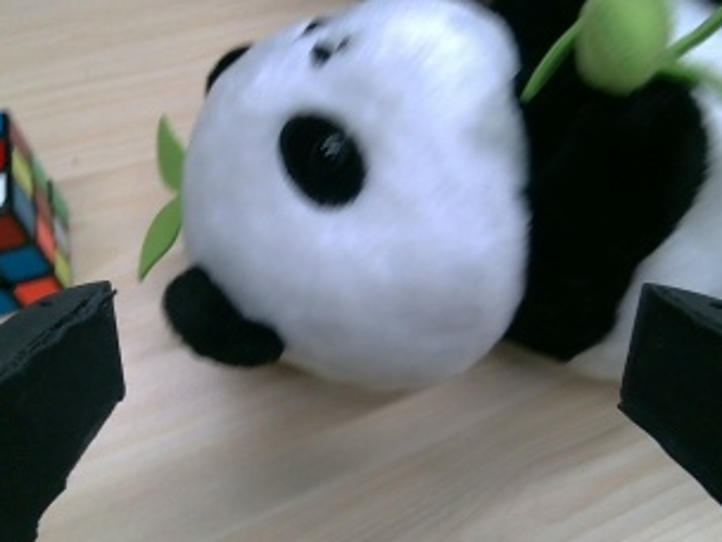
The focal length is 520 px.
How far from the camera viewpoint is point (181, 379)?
7.62 inches

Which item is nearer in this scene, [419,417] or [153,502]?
[153,502]

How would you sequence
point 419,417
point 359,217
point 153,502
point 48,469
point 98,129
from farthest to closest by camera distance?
point 98,129 → point 419,417 → point 153,502 → point 359,217 → point 48,469

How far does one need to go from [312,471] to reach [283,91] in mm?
125

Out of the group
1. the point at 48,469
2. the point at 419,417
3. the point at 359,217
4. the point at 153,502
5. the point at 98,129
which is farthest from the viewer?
the point at 98,129

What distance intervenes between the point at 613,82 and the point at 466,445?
12.7 centimetres

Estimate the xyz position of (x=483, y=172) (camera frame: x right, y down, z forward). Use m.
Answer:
(0.030, -0.025, 0.132)

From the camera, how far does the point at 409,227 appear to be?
0.129 metres

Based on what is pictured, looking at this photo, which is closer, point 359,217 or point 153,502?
point 359,217

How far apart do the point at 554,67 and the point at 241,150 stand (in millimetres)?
86

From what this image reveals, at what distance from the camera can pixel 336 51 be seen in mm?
136

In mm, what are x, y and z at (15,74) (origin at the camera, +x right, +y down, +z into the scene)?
(-208, -118, 294)

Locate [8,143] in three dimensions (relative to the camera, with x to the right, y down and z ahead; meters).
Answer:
(-0.132, -0.048, 0.183)

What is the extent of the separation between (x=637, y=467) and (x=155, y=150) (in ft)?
0.840

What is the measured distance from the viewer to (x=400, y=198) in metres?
0.130

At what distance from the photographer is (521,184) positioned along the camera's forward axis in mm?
139

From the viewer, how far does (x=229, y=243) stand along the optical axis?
14.5cm

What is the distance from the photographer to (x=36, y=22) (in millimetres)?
326

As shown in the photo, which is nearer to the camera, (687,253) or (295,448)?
(687,253)

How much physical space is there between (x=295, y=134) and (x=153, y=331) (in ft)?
0.370

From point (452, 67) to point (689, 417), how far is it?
0.093m

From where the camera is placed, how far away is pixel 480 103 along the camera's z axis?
132 mm

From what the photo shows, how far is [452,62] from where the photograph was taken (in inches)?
5.15
